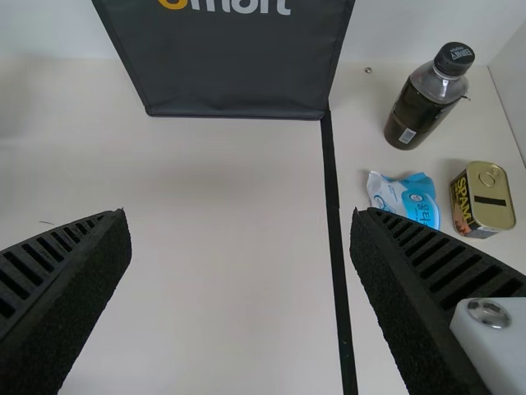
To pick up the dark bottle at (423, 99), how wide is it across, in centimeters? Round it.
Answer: Around 7 cm across.
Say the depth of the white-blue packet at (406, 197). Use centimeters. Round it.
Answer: It's 41 cm away.
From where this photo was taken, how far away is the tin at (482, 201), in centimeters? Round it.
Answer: The tin at (482, 201) sits about 43 cm away.
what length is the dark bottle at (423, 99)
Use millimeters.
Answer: Maybe 167 mm.
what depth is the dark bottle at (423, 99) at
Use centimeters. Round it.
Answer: About 41 cm.
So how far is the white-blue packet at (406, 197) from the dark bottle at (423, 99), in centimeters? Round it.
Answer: roughly 13 cm
